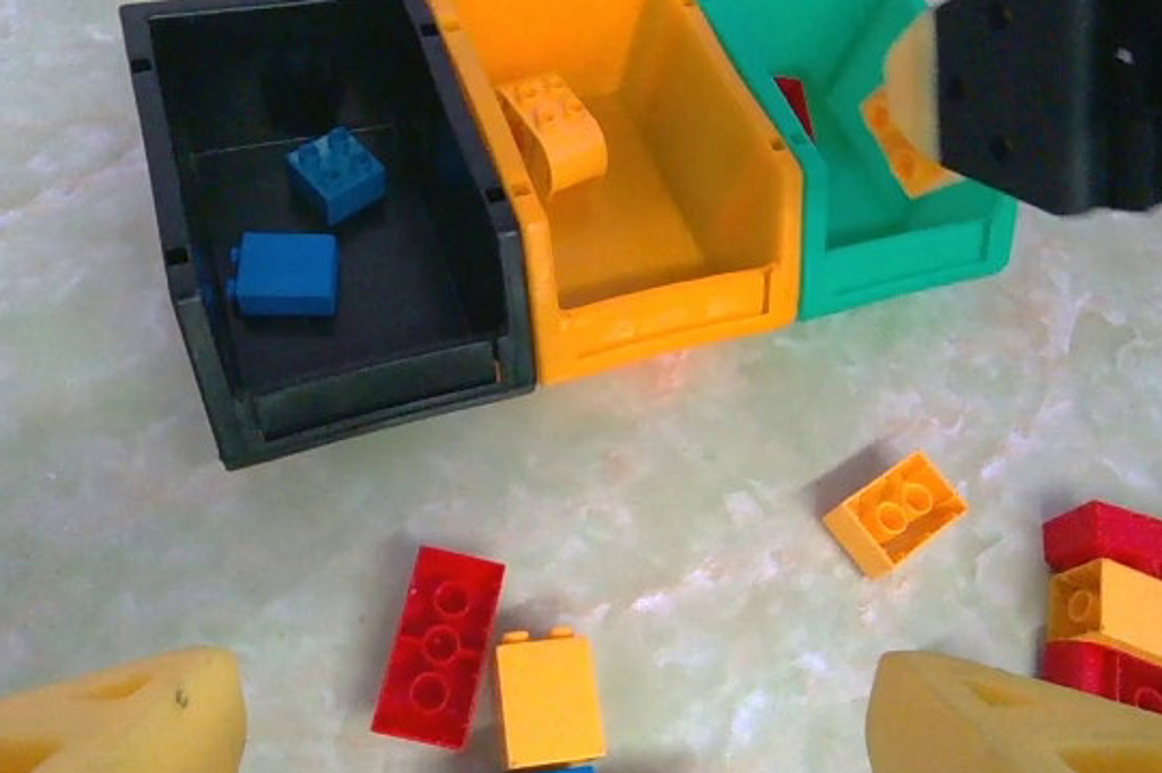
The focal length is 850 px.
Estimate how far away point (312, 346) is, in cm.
35.5
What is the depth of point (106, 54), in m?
0.415
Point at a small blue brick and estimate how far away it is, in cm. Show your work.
Location: (333, 170)
Endpoints: (316, 140), (358, 210)
Size in pixels = √((358 - 316)² + (210 - 140)²) = 82 px
Physical size ≈ 3.7 cm
Depth = focal length · physical size / size in pixels = 850 · 3.7 / 82 = 38.4 cm
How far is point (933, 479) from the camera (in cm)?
35.2
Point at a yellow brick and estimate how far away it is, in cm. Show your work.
Location: (548, 686)
Endpoints: (543, 637), (555, 764)
Size in pixels = √((555 - 543)² + (764 - 637)²) = 128 px
Physical size ≈ 3.9 cm
Depth = focal length · physical size / size in pixels = 850 · 3.9 / 128 = 25.9 cm
